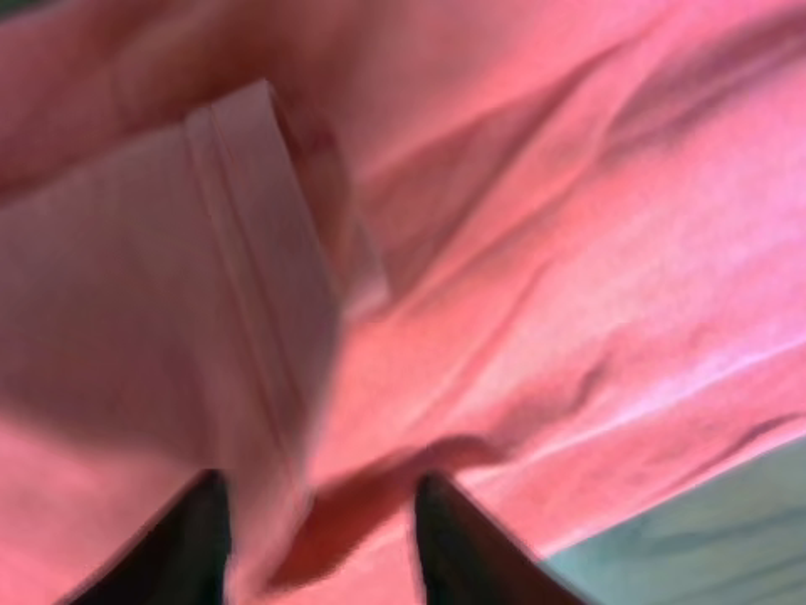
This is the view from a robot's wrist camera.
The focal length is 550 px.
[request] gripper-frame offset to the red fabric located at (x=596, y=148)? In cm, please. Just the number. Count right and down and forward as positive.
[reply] (7.3, -4.6, 7.6)
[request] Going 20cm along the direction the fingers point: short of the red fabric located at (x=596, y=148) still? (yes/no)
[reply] no
